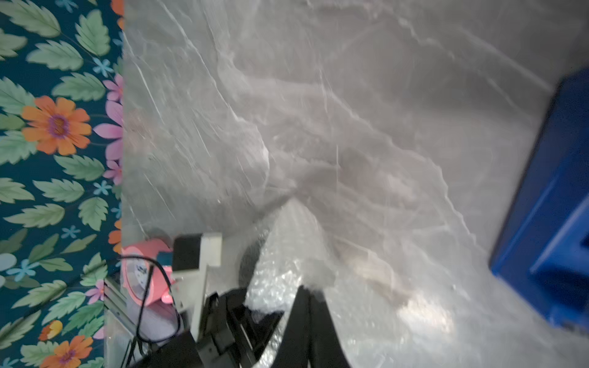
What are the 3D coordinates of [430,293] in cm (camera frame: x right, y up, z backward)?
(12.7, -10.0, -19.8)

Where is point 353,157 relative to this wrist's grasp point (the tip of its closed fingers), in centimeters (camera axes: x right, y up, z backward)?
(5.9, 7.5, -12.4)

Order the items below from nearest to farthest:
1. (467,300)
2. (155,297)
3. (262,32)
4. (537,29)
(537,29), (467,300), (262,32), (155,297)

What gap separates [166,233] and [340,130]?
363mm

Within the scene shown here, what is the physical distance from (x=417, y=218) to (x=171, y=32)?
17.41 inches

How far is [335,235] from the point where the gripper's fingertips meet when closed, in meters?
0.146

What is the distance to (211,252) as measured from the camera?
220 millimetres

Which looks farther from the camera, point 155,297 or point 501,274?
point 155,297

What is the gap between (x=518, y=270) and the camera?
143mm

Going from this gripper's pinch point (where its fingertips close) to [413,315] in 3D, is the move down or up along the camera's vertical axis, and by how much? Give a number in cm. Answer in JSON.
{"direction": "down", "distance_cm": 7.5}

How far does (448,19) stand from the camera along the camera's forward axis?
177 mm

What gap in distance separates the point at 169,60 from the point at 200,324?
0.376m

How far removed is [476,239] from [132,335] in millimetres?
681

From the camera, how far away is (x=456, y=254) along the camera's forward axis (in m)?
0.186

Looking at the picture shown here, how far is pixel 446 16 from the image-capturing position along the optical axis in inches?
6.99

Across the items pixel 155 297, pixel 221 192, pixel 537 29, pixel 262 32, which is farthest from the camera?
pixel 155 297

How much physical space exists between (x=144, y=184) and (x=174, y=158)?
0.366 ft

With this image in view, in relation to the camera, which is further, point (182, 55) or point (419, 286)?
point (182, 55)

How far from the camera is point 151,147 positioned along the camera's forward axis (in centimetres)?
39.2

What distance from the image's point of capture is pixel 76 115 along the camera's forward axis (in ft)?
1.391

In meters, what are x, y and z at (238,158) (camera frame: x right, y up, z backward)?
(-0.084, 0.031, -0.292)

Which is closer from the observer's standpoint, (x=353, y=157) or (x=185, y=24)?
(x=353, y=157)

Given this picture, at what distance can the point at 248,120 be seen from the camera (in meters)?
0.280

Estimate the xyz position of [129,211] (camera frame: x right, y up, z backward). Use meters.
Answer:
(-0.363, -0.061, -0.444)

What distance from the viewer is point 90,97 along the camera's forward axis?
43.4 cm

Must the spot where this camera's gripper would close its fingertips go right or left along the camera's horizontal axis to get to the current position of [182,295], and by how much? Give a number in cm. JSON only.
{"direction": "left", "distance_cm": 11.9}

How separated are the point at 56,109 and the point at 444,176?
0.653m
